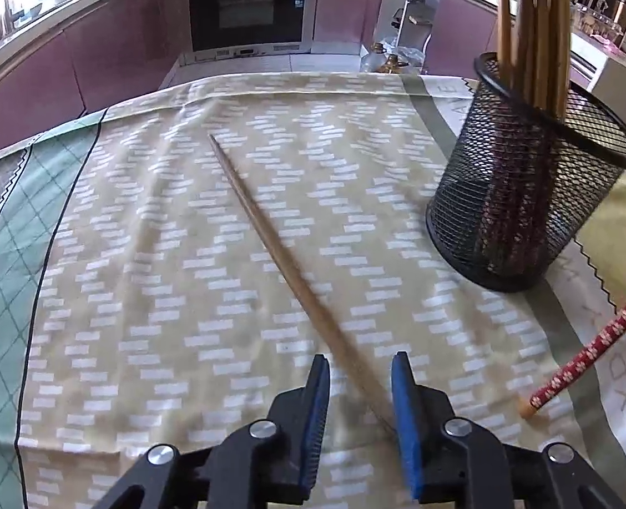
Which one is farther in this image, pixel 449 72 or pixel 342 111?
pixel 449 72

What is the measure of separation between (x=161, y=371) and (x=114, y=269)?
0.216 feet

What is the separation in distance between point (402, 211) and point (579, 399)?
0.145 m

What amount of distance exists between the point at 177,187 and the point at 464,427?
0.197 m

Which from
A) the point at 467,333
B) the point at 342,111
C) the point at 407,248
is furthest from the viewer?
the point at 342,111

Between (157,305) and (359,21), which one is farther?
(359,21)

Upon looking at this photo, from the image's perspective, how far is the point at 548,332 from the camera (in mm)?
145

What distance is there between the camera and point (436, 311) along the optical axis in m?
0.153

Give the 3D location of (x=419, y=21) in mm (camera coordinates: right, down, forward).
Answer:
(462, -1128, 1302)

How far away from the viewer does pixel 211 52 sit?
2010 mm

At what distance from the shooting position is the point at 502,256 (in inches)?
5.80

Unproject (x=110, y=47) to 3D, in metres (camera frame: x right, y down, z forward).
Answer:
(-0.836, -0.825, 0.997)

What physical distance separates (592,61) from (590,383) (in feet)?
2.259

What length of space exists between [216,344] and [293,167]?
0.396ft

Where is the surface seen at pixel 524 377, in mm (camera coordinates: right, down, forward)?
(99, 58, 132)

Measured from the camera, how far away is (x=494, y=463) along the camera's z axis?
54 mm

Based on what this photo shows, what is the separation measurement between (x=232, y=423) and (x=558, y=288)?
187 millimetres

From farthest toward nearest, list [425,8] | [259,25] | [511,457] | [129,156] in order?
1. [259,25]
2. [425,8]
3. [129,156]
4. [511,457]

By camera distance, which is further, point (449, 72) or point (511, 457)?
point (449, 72)

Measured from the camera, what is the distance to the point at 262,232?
18.0cm

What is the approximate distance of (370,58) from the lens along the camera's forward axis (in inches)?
58.96

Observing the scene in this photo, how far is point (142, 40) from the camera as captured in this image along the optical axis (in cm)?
134.2

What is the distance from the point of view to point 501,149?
117mm
